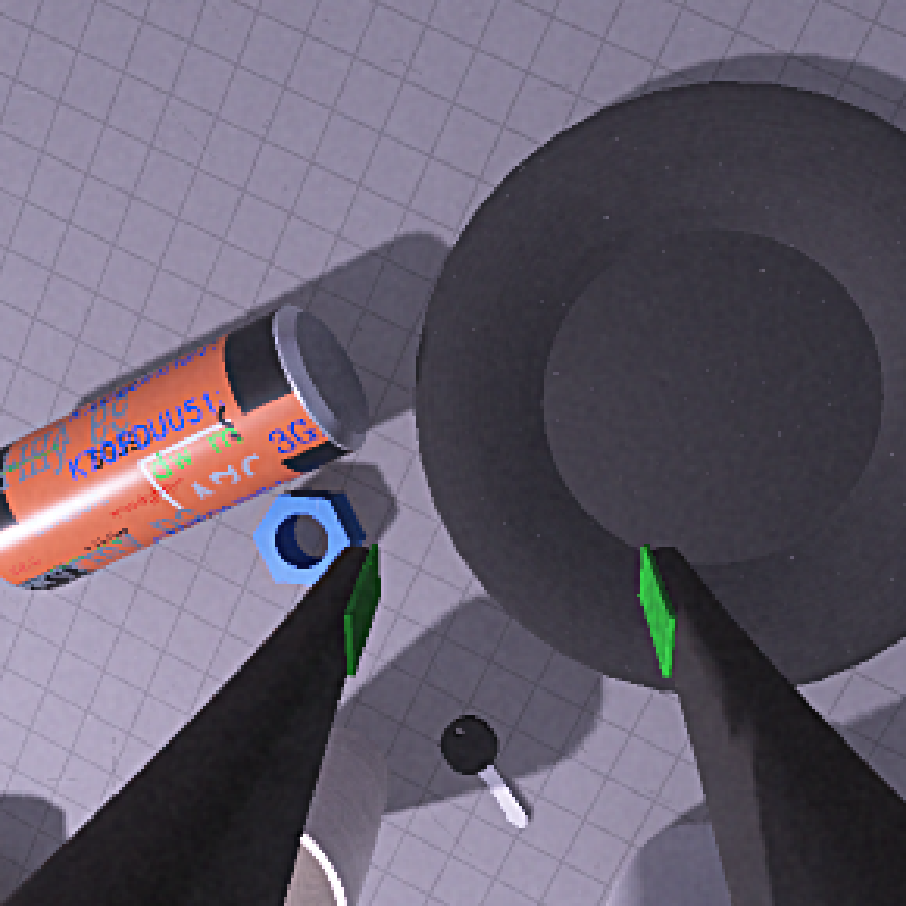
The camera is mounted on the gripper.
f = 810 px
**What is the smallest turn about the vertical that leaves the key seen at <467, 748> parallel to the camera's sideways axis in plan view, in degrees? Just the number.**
55

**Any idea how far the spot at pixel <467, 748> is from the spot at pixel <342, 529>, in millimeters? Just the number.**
96

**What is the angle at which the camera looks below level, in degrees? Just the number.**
76

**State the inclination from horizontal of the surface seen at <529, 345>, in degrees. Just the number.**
21

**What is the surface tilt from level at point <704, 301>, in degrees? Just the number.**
0

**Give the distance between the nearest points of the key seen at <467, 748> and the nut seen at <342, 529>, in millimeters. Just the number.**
70

